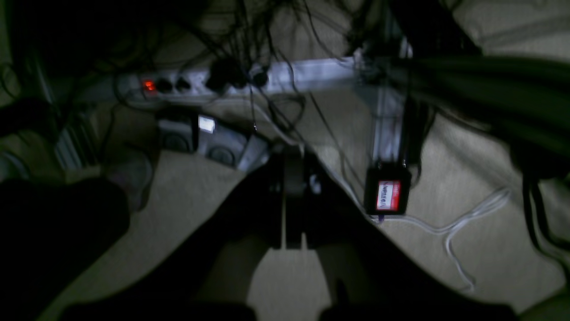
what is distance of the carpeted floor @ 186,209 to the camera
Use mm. About 761 millimeters.
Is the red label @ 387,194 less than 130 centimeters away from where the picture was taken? Yes
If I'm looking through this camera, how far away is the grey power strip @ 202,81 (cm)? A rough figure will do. The depth is 49 centimeters.
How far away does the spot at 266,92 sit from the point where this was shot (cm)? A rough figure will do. Maybe 51 centimeters.
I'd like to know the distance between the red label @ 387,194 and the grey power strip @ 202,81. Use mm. Somewhere around 502 millimeters.
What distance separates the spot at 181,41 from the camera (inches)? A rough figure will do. That's 21 inches.
